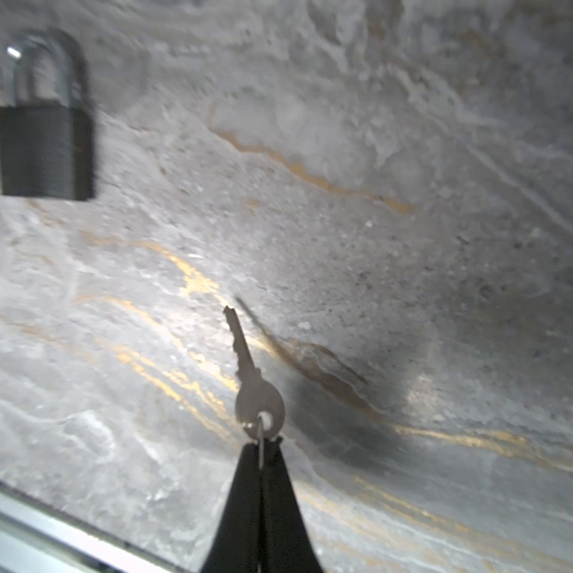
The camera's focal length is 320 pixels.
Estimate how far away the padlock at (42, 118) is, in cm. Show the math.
Physical size ≈ 5.5 cm
Edges: (42, 32), (43, 196)
Size in pixels = √((43 − 42)² + (196 − 32)²) = 164 px
Depth = focal length × physical size ÷ size in pixels = 320 × 5.5 ÷ 164 = 10.7 cm
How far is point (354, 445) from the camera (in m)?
0.11
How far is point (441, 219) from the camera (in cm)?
9.3
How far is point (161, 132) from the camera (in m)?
0.11
